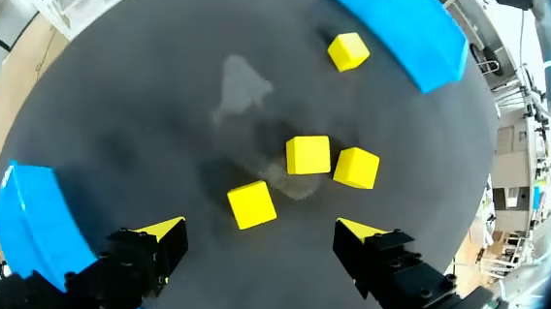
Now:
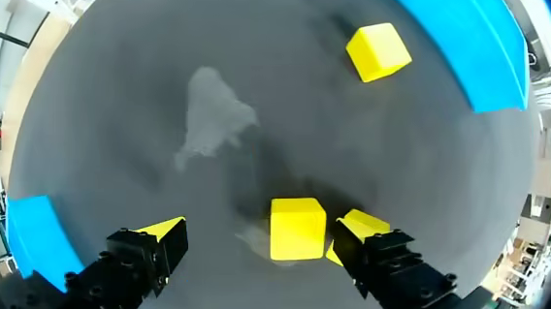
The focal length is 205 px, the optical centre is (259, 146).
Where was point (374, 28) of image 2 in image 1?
[346, 35]
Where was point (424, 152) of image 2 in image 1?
[386, 117]
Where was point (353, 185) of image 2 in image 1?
[340, 135]
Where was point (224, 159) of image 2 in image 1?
[250, 115]
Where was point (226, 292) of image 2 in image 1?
[249, 236]
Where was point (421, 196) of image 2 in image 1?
[390, 148]
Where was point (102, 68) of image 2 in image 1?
[138, 50]
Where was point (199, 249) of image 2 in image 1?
[227, 192]
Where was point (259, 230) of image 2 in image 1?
[277, 169]
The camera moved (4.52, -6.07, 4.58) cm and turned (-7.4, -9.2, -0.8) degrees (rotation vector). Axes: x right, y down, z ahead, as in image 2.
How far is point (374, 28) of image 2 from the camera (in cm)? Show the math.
In image 1: (346, 35)
Lens distortion: too large to triangulate
Depth ~ 10.1 cm
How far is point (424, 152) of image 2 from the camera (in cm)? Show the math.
In image 1: (386, 117)
Lens distortion: too large to triangulate
Depth ~ 12.7 cm
